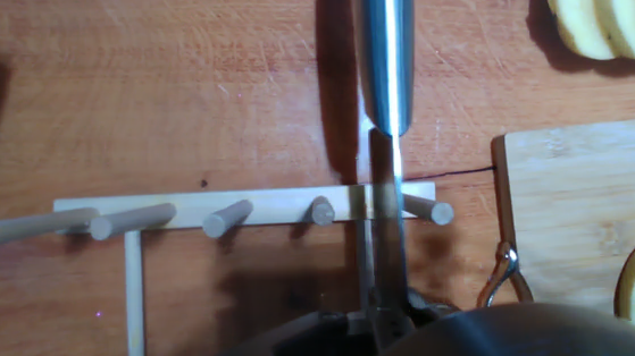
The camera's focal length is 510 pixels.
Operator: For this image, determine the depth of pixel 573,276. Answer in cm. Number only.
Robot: 28.5
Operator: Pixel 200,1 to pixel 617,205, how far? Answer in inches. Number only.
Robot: 10.4
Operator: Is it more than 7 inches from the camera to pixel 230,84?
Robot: yes
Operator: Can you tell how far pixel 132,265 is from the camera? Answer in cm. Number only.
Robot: 29.6
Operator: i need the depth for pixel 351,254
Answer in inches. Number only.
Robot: 11.9
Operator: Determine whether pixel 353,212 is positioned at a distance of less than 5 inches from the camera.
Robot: no
